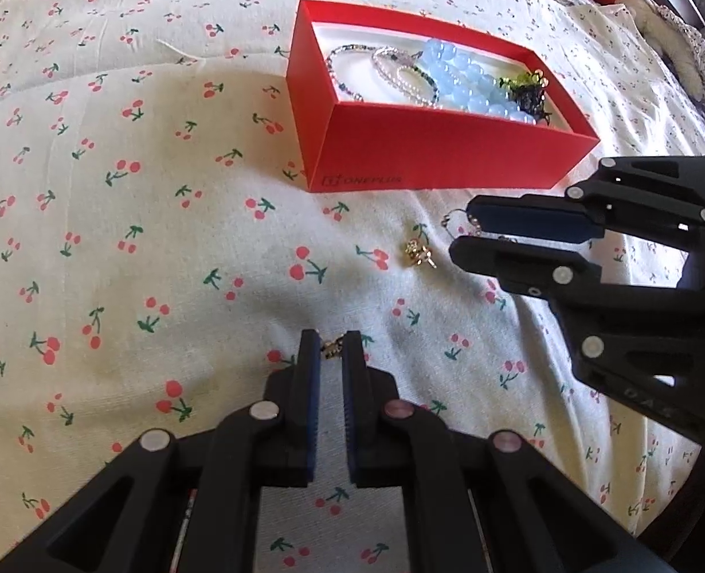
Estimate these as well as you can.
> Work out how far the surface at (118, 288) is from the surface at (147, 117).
9.2 cm
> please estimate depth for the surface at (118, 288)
12.0 cm
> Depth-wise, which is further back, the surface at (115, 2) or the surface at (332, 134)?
the surface at (115, 2)
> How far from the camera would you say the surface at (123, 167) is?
13.4 cm
